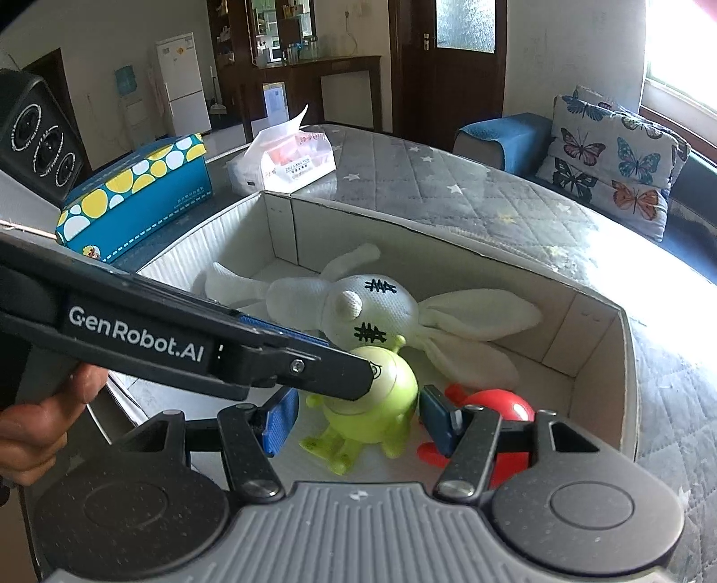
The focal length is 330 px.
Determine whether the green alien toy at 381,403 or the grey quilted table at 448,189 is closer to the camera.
The nearer one is the green alien toy.
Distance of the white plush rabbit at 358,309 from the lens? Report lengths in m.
0.18 metres.
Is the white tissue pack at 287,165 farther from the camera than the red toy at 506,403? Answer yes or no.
yes
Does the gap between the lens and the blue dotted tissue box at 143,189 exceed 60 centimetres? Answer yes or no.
no
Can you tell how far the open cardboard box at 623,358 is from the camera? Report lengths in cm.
Somewhere near 13 centimetres.
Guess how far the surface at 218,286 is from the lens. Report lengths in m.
Estimated at 0.23 metres.
